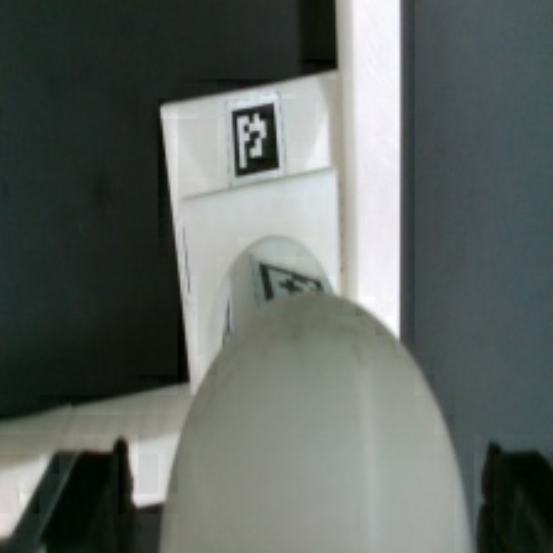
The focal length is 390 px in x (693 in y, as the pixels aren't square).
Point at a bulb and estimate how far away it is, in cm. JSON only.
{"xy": [309, 420], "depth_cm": 6.3}
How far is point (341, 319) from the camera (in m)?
0.07
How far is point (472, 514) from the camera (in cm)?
24.8
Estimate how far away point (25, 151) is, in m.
0.19
